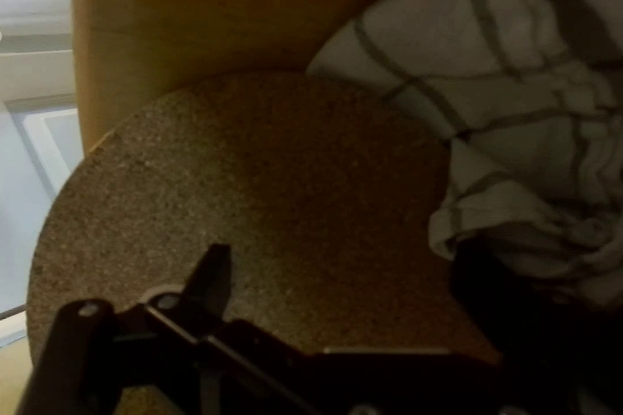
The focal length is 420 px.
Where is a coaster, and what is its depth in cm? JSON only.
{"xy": [289, 207], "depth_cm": 15.6}
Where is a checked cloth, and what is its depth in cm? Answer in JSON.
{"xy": [514, 98], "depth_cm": 13.3}
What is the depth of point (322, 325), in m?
0.158
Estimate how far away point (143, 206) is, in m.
0.157
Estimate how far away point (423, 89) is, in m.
0.147
